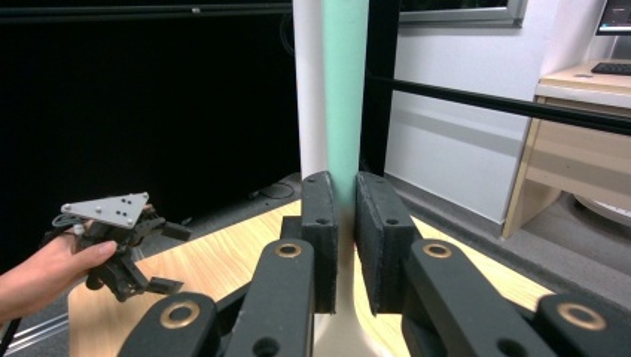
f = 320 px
how far away is the surface at column 276, row 206 from the surface at column 351, row 333 Answer: 1.71 meters.
What's nearer the camera in this picture, the surface at column 223, row 206 or the surface at column 407, row 82? Answer: The surface at column 407, row 82.
Is it the case that the surface at column 351, row 333 is closer to the camera than the surface at column 241, row 153? Answer: Yes.
Could you estimate how much farther the surface at column 276, row 206 is from the camera than the surface at column 209, row 42? Answer: 0.47 meters.
